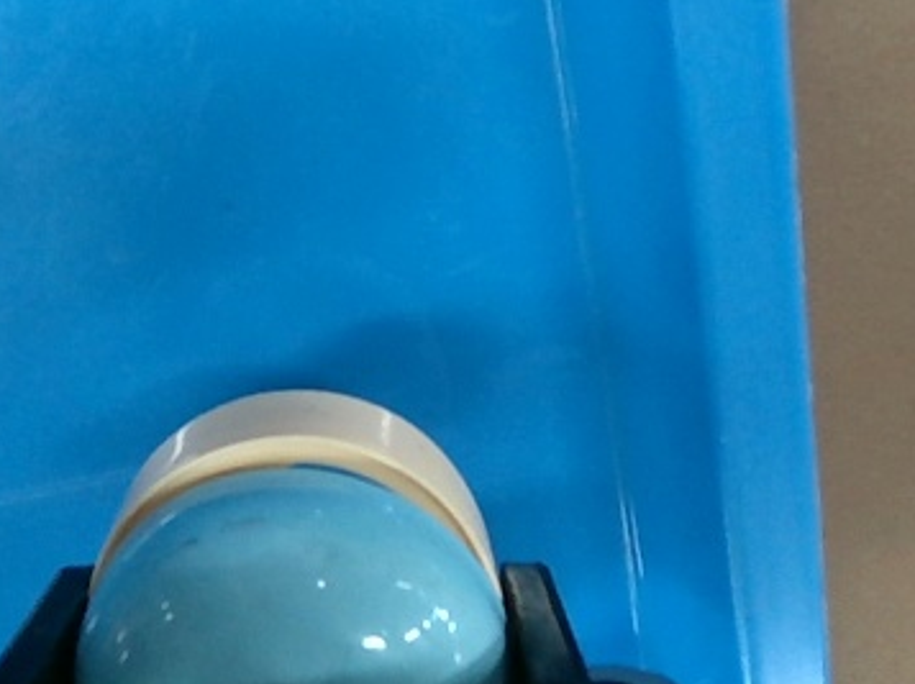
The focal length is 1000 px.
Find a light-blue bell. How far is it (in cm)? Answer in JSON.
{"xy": [301, 651], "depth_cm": 11.8}
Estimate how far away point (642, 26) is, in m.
0.129
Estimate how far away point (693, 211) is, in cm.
13.0
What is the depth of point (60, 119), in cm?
15.3
